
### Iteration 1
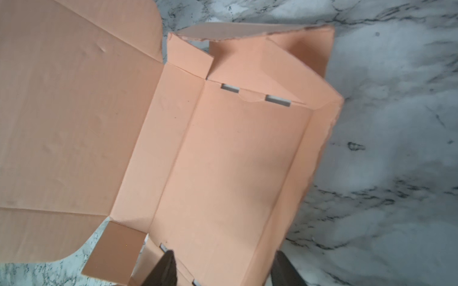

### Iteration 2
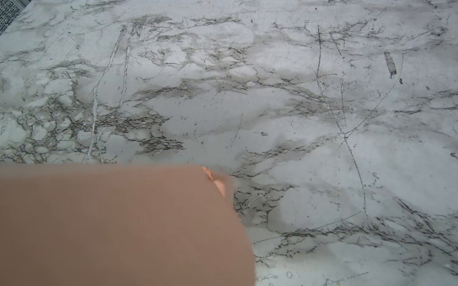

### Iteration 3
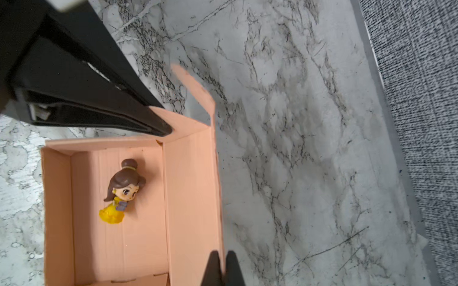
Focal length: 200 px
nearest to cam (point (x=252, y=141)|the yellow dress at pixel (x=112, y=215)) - the yellow dress at pixel (x=112, y=215)
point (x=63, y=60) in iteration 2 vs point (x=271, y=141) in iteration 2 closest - point (x=271, y=141) in iteration 2
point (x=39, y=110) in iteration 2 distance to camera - 368 mm
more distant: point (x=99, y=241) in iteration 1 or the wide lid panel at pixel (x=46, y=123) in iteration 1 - point (x=99, y=241) in iteration 1
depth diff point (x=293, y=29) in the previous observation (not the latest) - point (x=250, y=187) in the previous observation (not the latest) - 107 mm
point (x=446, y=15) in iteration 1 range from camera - 116 mm
